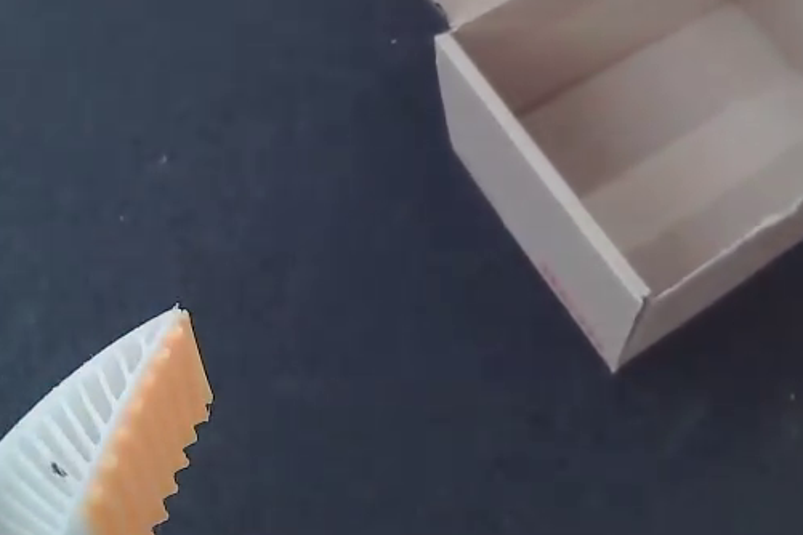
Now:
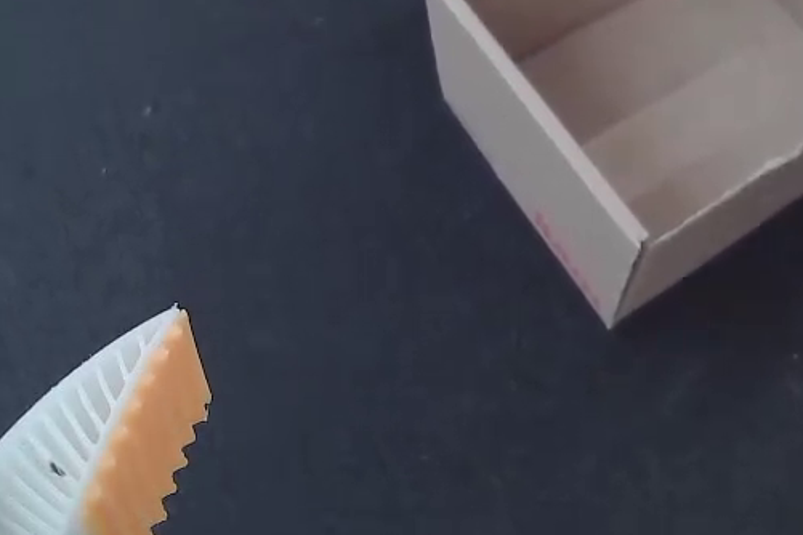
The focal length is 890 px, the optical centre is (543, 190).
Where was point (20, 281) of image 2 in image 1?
[40, 324]
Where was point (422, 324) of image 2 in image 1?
[433, 370]
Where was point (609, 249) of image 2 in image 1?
[612, 300]
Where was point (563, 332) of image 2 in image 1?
[568, 377]
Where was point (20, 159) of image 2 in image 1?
[37, 204]
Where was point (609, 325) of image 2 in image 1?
[614, 369]
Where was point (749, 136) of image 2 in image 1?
[748, 186]
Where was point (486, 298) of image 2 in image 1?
[494, 345]
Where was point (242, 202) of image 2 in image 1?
[258, 251]
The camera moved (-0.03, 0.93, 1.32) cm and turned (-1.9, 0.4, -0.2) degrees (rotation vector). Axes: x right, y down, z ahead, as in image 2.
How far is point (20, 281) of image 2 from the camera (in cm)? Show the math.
Match in image 1: (40, 324)
Lens distortion: too large to triangulate
Estimated depth ≈ 34.0 cm
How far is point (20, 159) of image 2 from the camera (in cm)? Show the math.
Match in image 1: (37, 204)
Lens distortion: too large to triangulate
Estimated depth ≈ 36.5 cm
